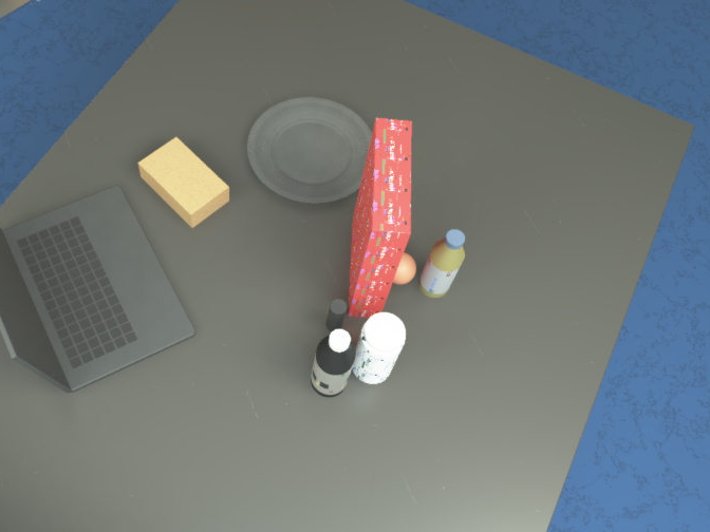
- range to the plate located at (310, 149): 1.51 meters.
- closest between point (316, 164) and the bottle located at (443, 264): The bottle located at (443, 264).
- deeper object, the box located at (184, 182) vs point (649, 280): Point (649, 280).
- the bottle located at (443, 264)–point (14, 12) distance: 1.94 meters.
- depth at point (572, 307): 1.42 meters.
